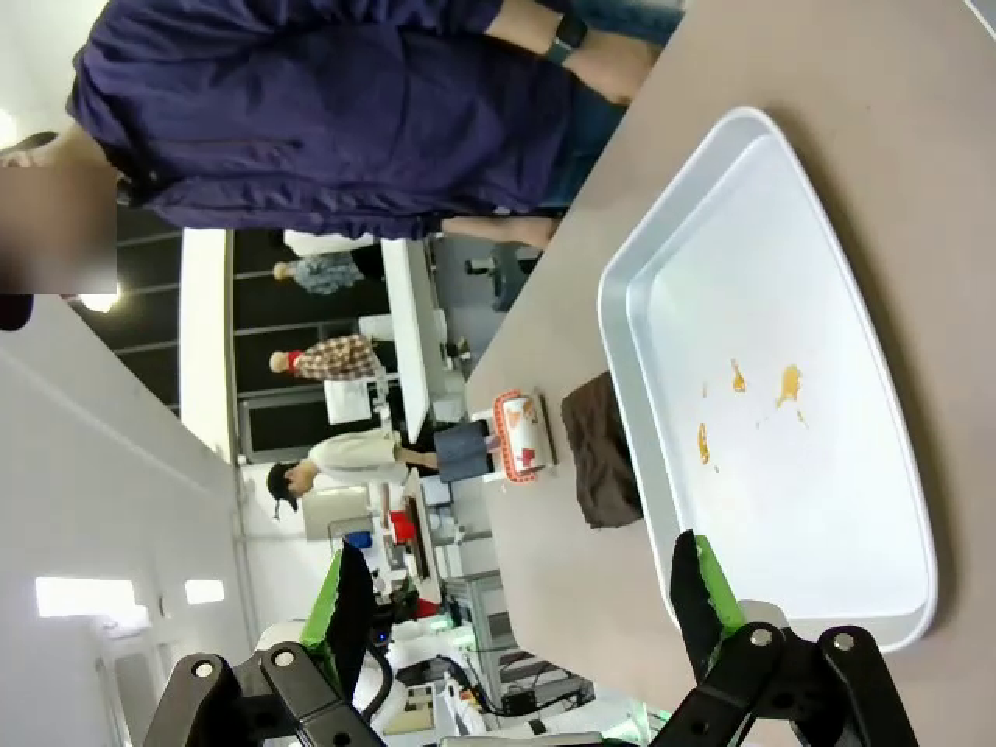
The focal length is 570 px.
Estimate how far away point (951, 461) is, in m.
0.23
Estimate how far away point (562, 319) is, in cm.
72.5
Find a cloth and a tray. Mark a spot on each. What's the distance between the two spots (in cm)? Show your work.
Cloth: pixel (589, 411), depth: about 65.4 cm
Tray: pixel (741, 343), depth: about 39.9 cm
Gap across the image: about 9.9 cm
Depth gap = 65.4 - 39.9 = 25.5 cm
Straight-line distance = sqrt(gap across the image^2 + depth gap^2) = sqrt(9.9^2 + 25.5^2) = 27.4 cm
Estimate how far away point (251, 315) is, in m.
5.22
